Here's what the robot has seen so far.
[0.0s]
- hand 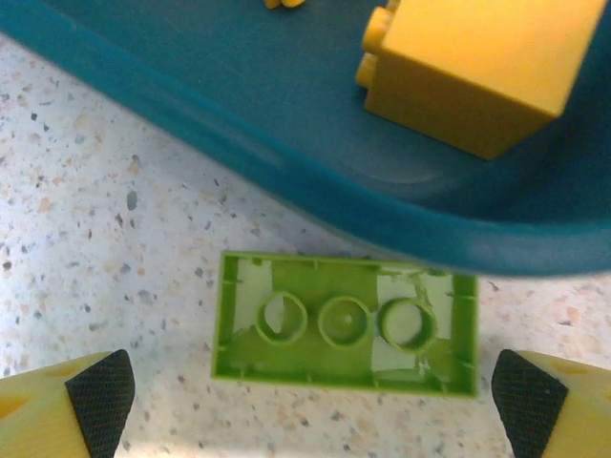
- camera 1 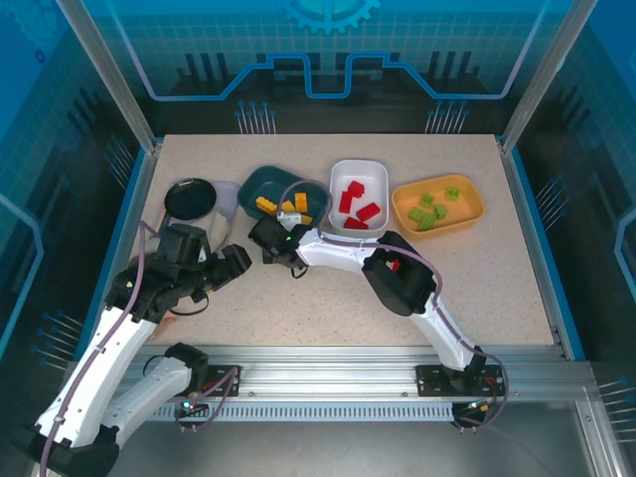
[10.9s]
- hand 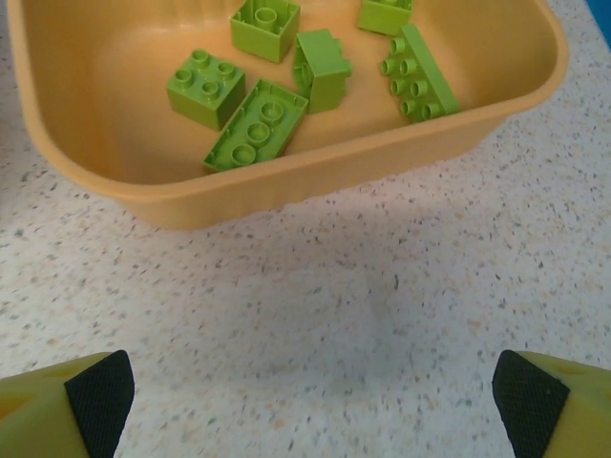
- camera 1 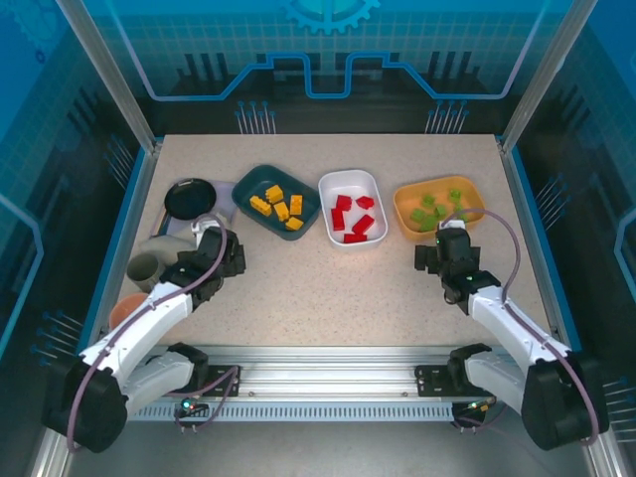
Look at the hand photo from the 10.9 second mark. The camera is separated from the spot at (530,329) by 20 centimeters.
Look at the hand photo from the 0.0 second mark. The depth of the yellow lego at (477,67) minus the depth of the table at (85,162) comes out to -4 centimeters.
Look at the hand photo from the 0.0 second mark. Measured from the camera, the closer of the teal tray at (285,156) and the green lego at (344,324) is the teal tray.
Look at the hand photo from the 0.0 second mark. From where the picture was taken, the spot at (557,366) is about 8 centimeters away.
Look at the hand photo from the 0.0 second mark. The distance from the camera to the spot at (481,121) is 9 centimeters.
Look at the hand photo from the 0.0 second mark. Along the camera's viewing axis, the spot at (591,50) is 10 centimeters out.
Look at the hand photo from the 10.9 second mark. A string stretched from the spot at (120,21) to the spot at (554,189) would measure 28 centimeters.
